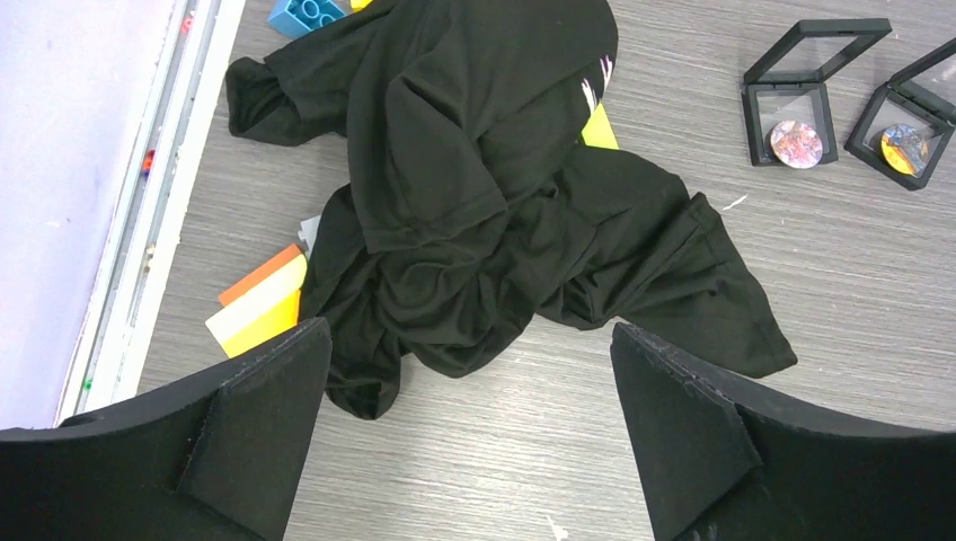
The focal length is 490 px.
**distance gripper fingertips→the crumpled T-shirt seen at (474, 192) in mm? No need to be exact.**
~165 millimeters.

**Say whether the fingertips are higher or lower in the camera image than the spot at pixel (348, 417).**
Higher.

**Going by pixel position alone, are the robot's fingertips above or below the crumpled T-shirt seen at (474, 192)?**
Below.

